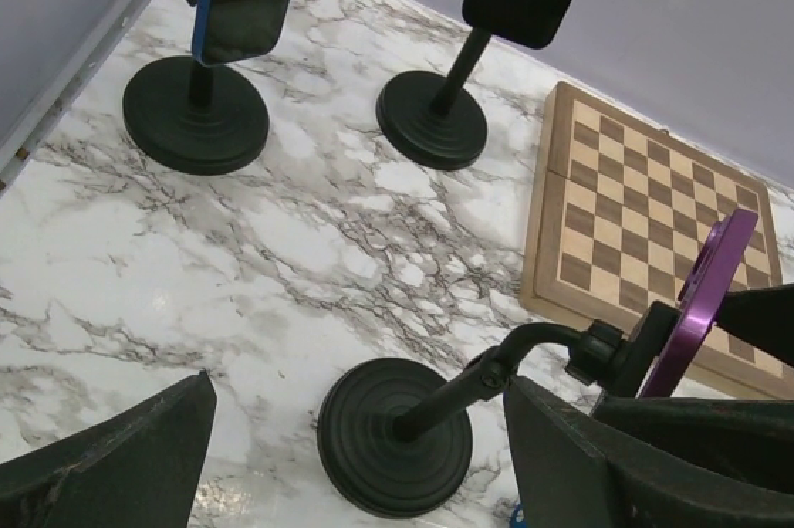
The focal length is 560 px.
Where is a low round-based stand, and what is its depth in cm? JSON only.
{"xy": [196, 117], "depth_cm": 43.3}
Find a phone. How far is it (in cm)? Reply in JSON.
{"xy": [517, 6], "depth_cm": 38.7}
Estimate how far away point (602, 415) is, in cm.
16.2
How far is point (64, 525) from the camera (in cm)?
8.1
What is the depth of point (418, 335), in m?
0.438
